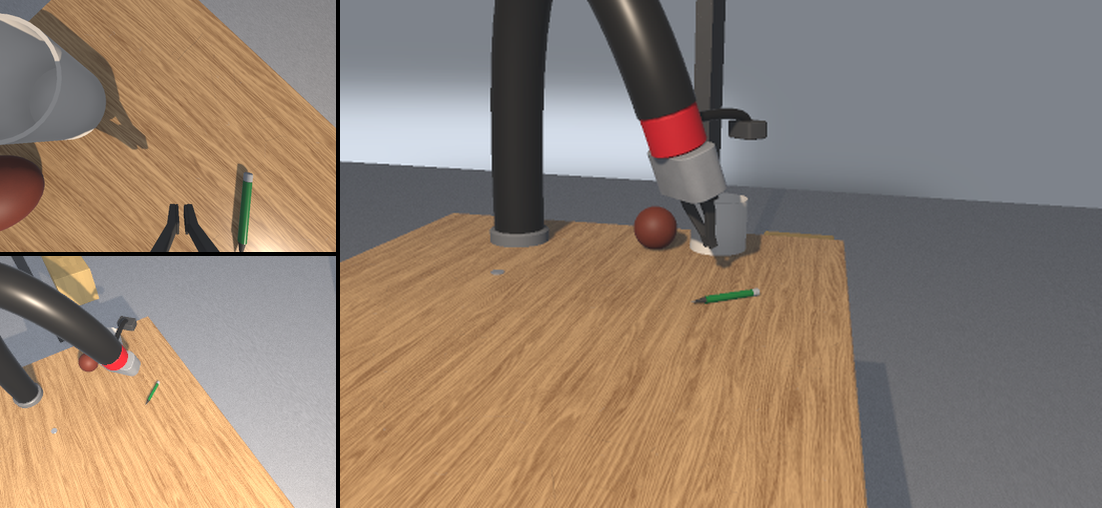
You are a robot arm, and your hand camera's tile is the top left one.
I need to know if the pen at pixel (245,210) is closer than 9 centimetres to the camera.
no
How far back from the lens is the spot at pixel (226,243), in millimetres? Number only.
181
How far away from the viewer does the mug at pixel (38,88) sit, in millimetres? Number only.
178
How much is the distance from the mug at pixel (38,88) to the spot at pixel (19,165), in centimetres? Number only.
8.7
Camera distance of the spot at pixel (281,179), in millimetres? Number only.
186
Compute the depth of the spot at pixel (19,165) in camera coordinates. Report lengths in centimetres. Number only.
14.1
